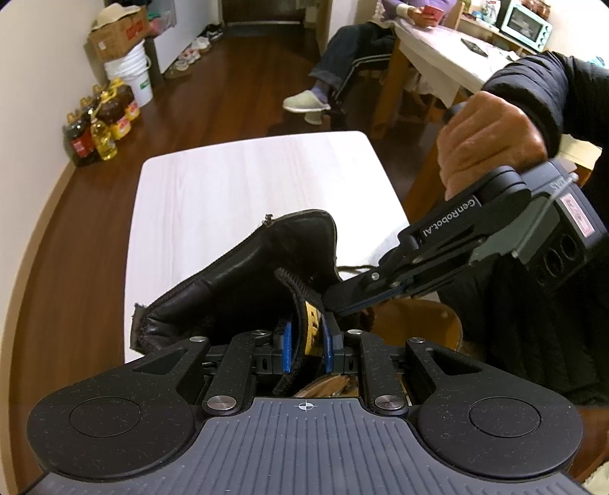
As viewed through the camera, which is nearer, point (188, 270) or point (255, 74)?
point (188, 270)

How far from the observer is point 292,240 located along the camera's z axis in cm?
16.6

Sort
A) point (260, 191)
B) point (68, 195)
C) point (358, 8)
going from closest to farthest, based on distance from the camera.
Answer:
point (260, 191)
point (68, 195)
point (358, 8)

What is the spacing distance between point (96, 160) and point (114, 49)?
710 millimetres

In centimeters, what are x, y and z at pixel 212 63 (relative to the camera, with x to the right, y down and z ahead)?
(-78.0, -155.6, 191.4)

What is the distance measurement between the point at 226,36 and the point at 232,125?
6.045ft

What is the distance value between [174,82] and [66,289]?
1.70 metres

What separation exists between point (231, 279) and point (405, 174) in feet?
4.44

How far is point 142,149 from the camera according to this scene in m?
1.36

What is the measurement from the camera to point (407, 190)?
4.252 feet

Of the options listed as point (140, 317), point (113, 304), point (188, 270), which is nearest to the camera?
point (140, 317)

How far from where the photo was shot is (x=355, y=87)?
5.606 ft

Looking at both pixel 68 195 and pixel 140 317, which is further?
pixel 68 195

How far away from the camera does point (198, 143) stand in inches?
54.34

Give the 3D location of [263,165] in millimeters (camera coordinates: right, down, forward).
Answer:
(-67, -132, 427)

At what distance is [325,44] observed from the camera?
1.75 meters

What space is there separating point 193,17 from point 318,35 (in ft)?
3.95

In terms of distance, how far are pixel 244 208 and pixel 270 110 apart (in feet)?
4.62

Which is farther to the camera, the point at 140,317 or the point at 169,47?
the point at 169,47

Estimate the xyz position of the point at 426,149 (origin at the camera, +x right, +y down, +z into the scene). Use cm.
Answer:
(68.9, -58.1, 146.7)

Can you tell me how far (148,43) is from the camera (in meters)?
1.36

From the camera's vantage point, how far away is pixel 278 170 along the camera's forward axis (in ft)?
1.39

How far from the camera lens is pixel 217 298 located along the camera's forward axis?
6.71 inches
